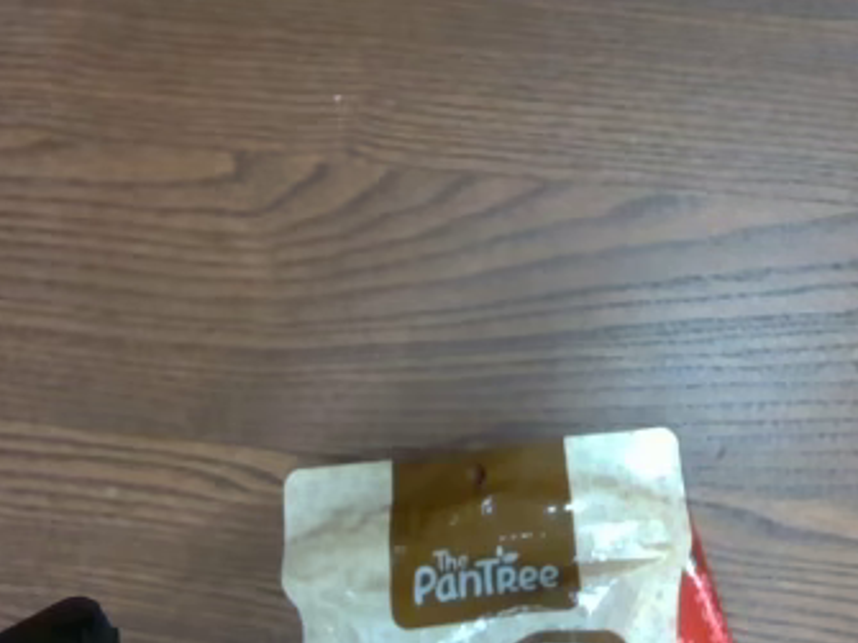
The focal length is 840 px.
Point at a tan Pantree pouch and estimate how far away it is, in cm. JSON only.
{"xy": [482, 567], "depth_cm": 30.7}
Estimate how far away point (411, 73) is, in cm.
35.4
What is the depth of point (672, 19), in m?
0.35
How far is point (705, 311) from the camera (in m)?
0.34
